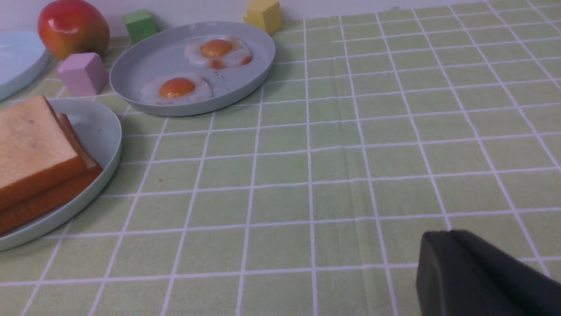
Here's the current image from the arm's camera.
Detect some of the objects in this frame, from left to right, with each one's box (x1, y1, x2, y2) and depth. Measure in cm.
gray plate: [0, 99, 122, 251], 39.7 cm
bread slice: [0, 96, 87, 211], 31.1 cm
bread slice: [0, 114, 103, 235], 31.2 cm
light blue plate: [0, 31, 49, 101], 53.3 cm
red apple: [38, 0, 110, 60], 45.9 cm
pink block: [57, 53, 109, 97], 43.4 cm
gray plate: [110, 22, 276, 116], 49.8 cm
green block: [123, 9, 158, 44], 51.2 cm
fried egg: [141, 72, 213, 105], 42.6 cm
fried egg: [185, 35, 253, 70], 47.7 cm

